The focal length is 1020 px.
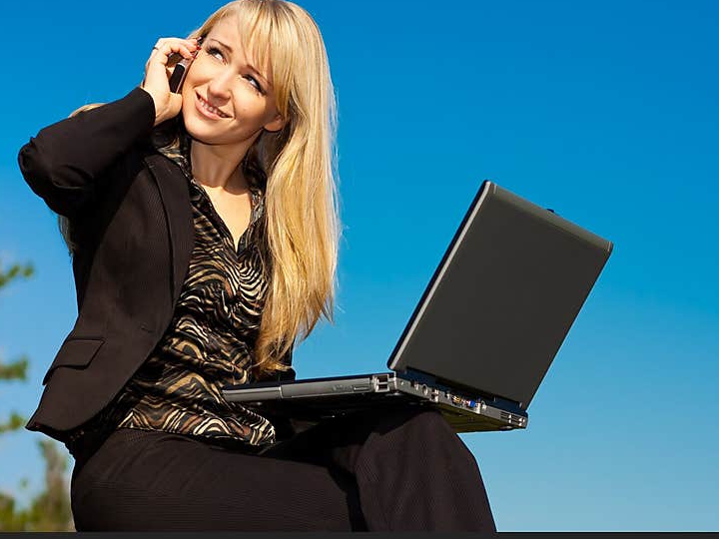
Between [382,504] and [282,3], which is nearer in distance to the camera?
[382,504]

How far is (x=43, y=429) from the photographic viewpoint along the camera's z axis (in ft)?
7.54

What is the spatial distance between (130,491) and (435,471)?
0.69m

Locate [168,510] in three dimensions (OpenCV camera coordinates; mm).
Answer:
(-430, 542, 2276)

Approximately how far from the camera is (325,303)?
3101 mm

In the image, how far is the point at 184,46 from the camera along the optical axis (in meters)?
2.90

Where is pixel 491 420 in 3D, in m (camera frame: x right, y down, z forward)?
(0.33, 0.37, 2.52)

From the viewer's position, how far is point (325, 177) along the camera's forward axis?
124 inches

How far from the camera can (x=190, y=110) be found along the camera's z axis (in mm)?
2894

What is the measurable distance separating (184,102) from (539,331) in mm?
1193

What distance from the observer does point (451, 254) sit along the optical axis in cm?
226

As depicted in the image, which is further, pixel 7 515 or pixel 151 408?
pixel 7 515

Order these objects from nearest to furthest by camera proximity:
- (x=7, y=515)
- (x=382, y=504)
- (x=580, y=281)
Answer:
(x=382, y=504) → (x=580, y=281) → (x=7, y=515)

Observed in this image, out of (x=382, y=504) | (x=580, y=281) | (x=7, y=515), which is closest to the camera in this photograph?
(x=382, y=504)

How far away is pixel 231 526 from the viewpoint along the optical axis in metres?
2.28

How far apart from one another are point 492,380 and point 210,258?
806 mm

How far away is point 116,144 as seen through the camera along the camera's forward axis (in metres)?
2.56

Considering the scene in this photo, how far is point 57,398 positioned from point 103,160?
2.00 feet

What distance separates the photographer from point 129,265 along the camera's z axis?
2546 millimetres

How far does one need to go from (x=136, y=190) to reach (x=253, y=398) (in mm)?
640

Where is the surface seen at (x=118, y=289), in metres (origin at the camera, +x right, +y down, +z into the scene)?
(-0.61, 0.05, 2.54)

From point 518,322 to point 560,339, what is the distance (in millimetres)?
235

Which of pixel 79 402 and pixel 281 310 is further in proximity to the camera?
pixel 281 310
